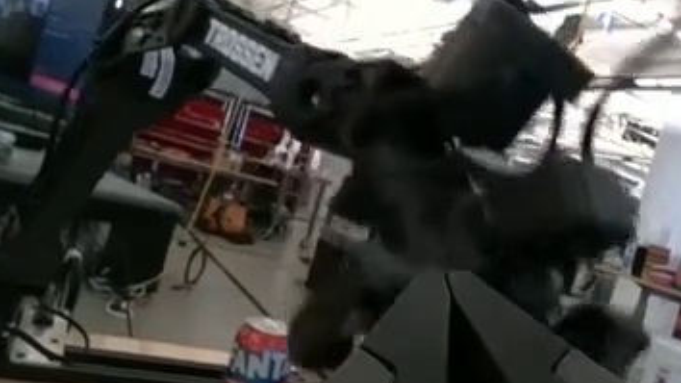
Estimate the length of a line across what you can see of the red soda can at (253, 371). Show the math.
True span ≈ 5.9 cm
Opposite edges: (230, 365), (284, 379)
Span in pixels = √((284 - 230)² + (379 - 365)²) = 56 px
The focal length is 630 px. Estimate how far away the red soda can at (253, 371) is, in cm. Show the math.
Depth = focal length × true span / span in pixels = 630 × 5.9 / 56 = 66.4 cm
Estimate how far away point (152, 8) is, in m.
0.50
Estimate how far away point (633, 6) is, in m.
4.26
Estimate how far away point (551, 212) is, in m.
0.27
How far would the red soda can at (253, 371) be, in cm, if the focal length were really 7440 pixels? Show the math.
Depth = focal length × true span / span in pixels = 7440 × 5.9 / 56 = 783.9 cm
